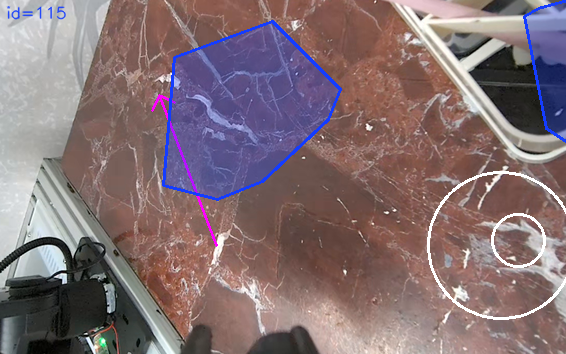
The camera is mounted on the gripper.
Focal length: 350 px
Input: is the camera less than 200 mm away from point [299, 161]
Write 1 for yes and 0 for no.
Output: 0
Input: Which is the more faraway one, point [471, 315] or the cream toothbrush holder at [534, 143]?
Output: Point [471, 315]
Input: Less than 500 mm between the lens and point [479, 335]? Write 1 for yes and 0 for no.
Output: 1
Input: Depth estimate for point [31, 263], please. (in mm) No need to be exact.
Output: 621 mm
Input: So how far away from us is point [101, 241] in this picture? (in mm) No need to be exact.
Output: 503 mm
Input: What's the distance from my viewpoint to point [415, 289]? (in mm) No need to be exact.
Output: 279 mm
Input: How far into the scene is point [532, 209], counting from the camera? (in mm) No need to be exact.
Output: 243 mm
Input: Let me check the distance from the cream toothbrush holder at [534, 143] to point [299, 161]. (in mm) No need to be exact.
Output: 202 mm
